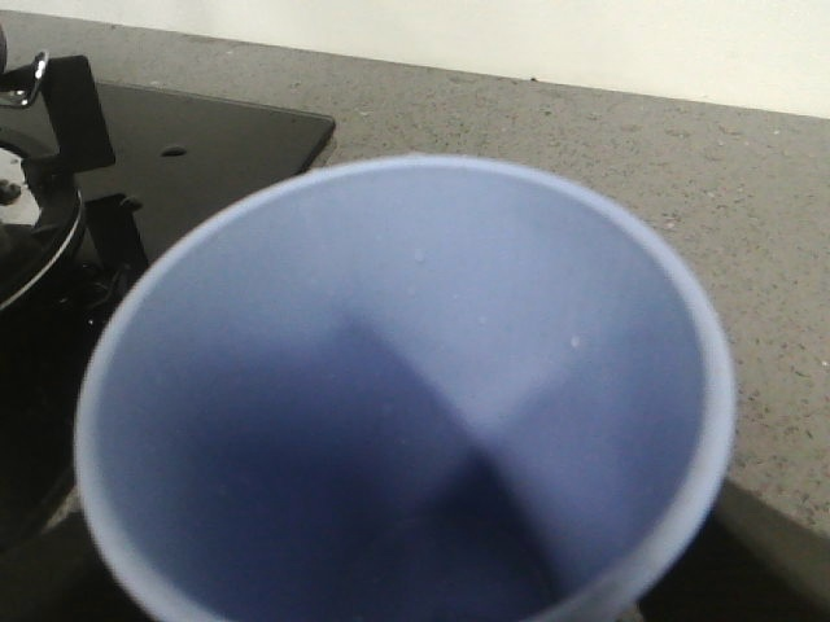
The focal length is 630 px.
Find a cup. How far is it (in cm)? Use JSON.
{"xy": [403, 388], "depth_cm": 12.7}
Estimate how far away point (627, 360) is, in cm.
8.8
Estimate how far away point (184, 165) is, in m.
0.32
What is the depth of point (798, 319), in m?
0.26
